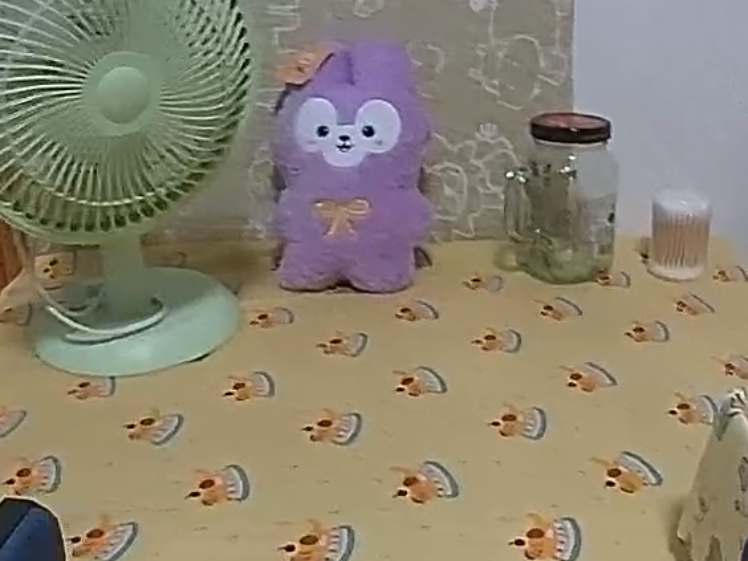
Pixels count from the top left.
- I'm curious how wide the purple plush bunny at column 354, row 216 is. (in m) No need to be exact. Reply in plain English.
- The real width of the purple plush bunny at column 354, row 216 is roughly 0.12 meters.
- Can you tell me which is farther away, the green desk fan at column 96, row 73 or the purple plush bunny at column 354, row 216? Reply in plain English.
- For the green desk fan at column 96, row 73 versus the purple plush bunny at column 354, row 216, the deeper object is the purple plush bunny.
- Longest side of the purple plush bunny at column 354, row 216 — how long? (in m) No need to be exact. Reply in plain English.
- The span of the purple plush bunny at column 354, row 216 along its longest direction is 0.22 meters.
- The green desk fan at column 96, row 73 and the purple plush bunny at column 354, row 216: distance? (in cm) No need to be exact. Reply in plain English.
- The distance of the green desk fan at column 96, row 73 from the purple plush bunny at column 354, row 216 is about 28 centimeters.
